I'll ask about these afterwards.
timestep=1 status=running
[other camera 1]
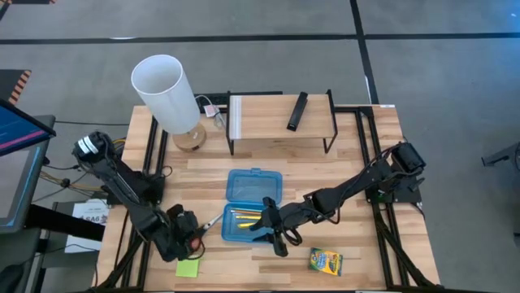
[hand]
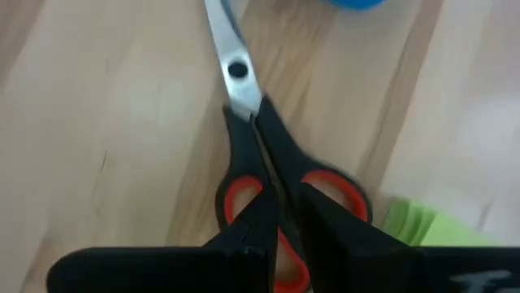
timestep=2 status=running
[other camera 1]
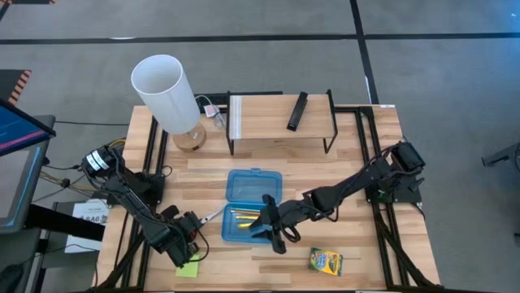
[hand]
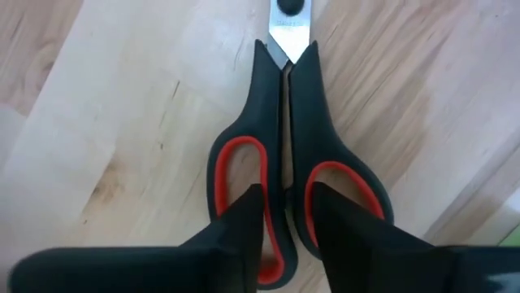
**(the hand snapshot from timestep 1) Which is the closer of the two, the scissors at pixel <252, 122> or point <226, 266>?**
point <226, 266>

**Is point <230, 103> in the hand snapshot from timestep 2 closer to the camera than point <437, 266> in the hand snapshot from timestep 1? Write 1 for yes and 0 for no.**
0

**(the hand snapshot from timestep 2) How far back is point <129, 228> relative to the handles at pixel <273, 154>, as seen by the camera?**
21 millimeters

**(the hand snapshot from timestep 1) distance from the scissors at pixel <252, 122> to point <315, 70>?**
49 millimeters

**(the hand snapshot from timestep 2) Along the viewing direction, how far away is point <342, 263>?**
75 millimeters

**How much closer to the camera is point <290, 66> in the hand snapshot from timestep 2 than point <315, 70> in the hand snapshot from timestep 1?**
41 millimeters

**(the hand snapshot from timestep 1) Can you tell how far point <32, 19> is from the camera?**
126 millimeters

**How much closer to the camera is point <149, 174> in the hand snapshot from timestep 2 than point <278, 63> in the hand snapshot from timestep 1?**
21 millimeters

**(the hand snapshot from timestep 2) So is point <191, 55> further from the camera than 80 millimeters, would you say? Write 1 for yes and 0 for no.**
1

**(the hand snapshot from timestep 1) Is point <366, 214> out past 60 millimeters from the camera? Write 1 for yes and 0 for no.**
1

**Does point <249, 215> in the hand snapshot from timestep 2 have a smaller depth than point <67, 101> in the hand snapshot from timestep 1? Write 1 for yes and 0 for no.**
1

